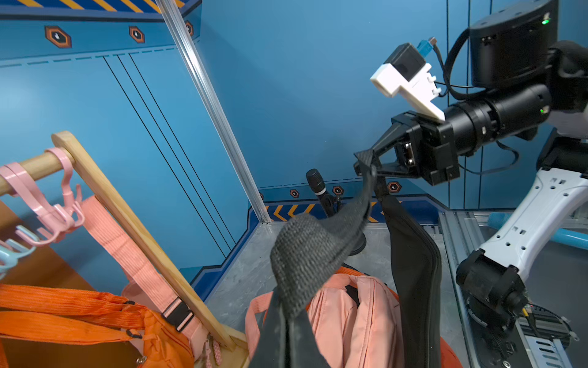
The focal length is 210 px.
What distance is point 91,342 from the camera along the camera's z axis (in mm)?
292

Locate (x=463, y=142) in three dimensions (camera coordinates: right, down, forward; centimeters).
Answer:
(20.7, -4.2, 24.1)

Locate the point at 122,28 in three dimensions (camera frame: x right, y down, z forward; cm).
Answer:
(-47.5, -41.1, 59.2)

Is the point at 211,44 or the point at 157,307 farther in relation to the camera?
the point at 211,44

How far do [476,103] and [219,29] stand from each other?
735 millimetres

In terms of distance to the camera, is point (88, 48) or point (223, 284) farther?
point (223, 284)

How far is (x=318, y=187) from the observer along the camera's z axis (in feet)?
2.002

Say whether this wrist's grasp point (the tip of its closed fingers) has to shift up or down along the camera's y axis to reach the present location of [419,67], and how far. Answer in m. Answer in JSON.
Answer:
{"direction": "up", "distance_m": 0.168}

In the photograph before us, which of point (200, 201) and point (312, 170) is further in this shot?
point (200, 201)

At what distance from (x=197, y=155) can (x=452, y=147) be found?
0.761 m

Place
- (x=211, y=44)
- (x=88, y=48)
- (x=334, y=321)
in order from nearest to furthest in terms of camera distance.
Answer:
1. (x=334, y=321)
2. (x=88, y=48)
3. (x=211, y=44)

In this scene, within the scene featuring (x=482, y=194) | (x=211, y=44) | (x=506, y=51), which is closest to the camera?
(x=506, y=51)

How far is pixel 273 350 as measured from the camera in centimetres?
6.0

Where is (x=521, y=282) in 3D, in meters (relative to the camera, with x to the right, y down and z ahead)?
(0.396, 0.161, 0.349)

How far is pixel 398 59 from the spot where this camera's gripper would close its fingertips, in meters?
0.250

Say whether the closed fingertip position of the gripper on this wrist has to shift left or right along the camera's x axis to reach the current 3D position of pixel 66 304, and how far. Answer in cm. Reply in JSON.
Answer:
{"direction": "left", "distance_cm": 34.4}

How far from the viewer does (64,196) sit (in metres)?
0.336

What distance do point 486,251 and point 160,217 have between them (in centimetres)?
81.2

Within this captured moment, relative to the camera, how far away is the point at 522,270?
348 millimetres

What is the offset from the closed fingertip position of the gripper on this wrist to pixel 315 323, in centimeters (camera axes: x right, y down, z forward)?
(5.8, 22.8, 33.2)

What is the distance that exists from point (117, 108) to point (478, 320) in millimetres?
977

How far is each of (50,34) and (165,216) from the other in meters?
0.483

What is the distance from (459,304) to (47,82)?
3.375 ft

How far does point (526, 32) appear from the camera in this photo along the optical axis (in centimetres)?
19.4

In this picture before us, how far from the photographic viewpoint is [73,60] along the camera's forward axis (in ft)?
1.624

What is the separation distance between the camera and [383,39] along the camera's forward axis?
1.727ft

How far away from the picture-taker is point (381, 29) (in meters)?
0.517
